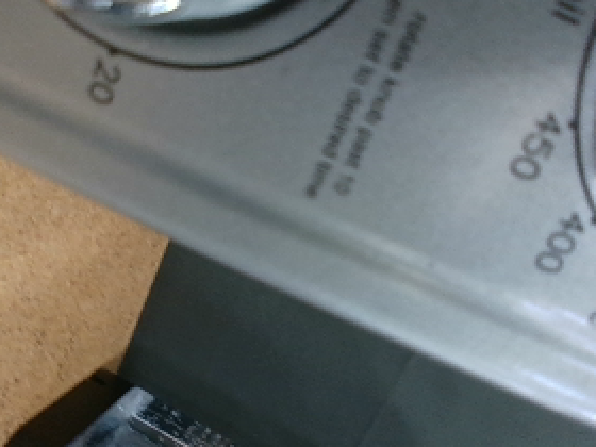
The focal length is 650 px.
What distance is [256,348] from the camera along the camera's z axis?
18.74 inches

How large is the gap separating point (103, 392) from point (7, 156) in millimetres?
411

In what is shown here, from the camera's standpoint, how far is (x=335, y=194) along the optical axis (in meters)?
0.064

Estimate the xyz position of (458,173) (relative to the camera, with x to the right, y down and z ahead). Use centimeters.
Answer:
(1.5, -0.5, 6.2)

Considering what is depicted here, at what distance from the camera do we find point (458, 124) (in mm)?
60

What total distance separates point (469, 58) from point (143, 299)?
0.453 metres

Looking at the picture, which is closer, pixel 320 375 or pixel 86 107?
pixel 86 107

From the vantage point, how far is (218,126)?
0.064 meters

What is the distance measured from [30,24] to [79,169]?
0.015 meters

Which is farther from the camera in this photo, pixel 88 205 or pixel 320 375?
pixel 320 375

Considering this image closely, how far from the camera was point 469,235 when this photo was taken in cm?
6.3

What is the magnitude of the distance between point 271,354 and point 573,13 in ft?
1.426

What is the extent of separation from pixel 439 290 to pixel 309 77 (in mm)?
25

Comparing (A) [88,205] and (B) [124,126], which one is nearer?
(B) [124,126]

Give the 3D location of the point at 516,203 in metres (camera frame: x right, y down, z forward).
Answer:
(0.021, -0.002, 0.062)

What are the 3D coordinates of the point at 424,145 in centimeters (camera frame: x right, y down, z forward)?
(1.2, -0.7, 6.1)

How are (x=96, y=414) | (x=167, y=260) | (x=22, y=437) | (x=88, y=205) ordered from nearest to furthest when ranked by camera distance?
(x=88, y=205) < (x=22, y=437) < (x=96, y=414) < (x=167, y=260)

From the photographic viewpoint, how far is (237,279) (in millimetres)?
466

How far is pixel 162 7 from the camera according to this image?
0.195 feet

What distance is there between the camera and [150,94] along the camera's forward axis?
0.212ft

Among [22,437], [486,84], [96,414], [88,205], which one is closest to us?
[486,84]

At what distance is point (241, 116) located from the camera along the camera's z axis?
6.4 centimetres
